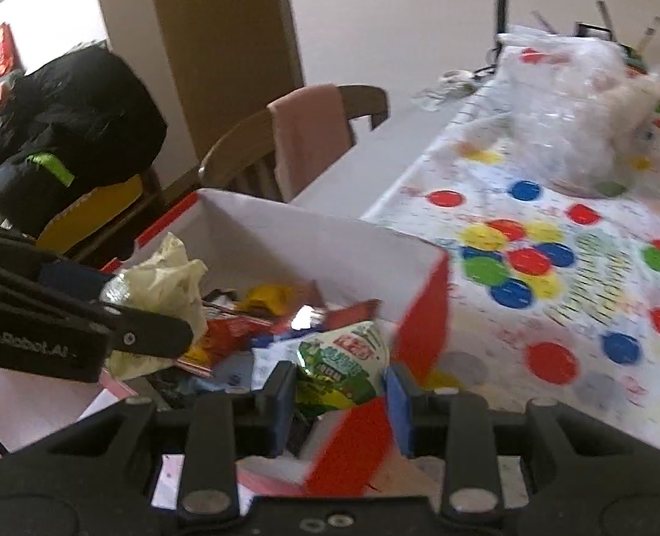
point (250, 1) z distance from camera (metres):
2.254
the green jelly cup at (343, 366) depth (metres):
0.139
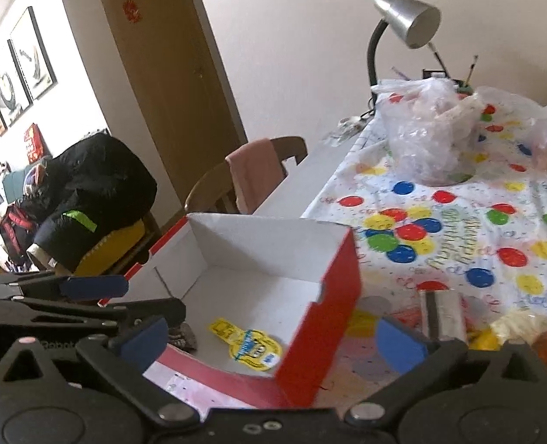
the yellow round snack packet at (254, 349) z distance from camera (metres):
0.373
the silver-wrapped bar at (441, 312) depth (metres):
0.299
